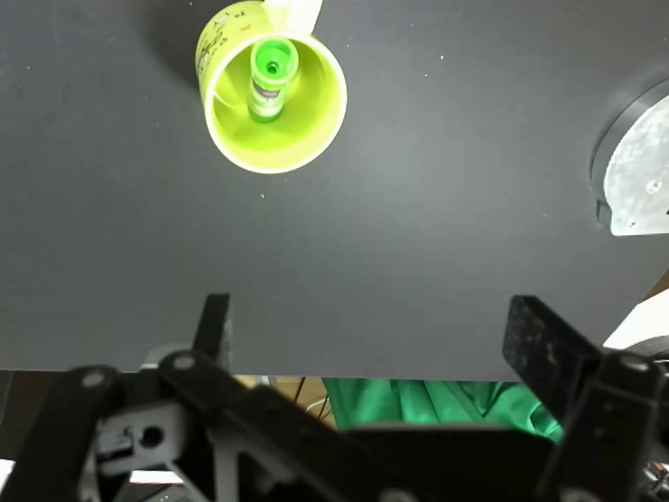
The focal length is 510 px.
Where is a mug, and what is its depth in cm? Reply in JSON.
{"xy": [284, 155], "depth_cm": 33.9}
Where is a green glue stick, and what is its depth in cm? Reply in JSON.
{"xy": [267, 94], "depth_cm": 30.8}
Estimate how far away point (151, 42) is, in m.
0.359
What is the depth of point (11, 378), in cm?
81.4
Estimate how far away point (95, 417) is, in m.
0.095
